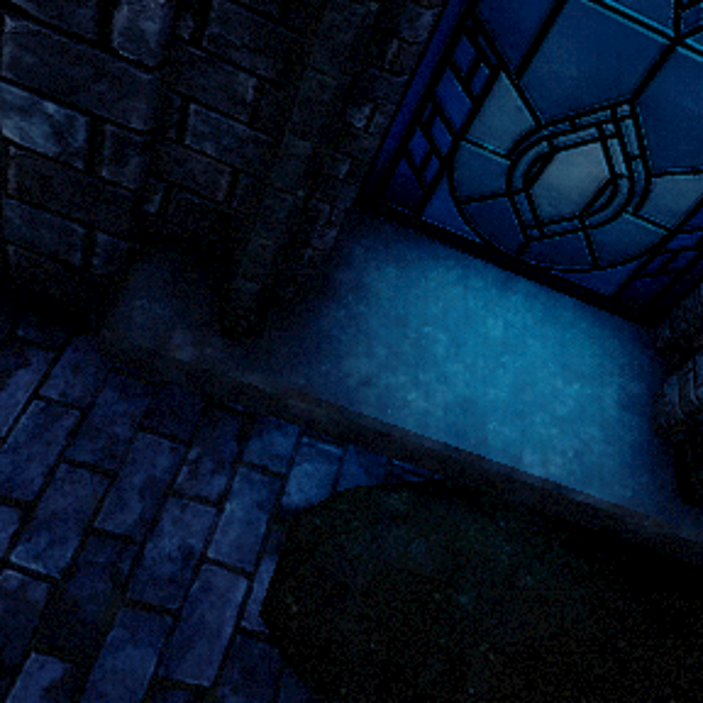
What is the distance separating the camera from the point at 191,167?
244cm

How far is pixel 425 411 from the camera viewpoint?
2.69m

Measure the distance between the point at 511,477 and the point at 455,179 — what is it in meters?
1.06

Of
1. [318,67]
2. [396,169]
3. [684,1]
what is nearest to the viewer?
[318,67]

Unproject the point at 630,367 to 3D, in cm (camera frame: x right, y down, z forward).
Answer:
(111, 6, 298)

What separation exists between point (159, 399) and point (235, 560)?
26.4 inches

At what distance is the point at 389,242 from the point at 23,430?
55.9 inches

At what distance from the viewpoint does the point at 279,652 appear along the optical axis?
110 inches

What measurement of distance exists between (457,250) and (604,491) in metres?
1.05

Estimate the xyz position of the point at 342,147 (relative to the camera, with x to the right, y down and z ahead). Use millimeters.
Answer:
(-16, -572, 2139)

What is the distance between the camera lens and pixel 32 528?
279 cm

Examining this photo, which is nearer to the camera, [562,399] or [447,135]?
[447,135]

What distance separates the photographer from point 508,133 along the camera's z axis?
250 cm

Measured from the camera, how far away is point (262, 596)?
287 cm

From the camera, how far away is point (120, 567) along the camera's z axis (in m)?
2.80

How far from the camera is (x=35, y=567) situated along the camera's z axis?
8.96 feet

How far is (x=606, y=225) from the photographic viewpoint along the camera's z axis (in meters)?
2.71

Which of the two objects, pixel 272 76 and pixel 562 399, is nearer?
pixel 272 76

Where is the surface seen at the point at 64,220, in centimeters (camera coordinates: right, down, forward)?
(-91, -44, 268)

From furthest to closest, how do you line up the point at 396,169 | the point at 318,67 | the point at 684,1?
the point at 396,169 > the point at 684,1 > the point at 318,67

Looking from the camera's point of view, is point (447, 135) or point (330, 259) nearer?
point (447, 135)

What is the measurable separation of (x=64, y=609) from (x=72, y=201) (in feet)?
4.16

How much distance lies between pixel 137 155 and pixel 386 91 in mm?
815
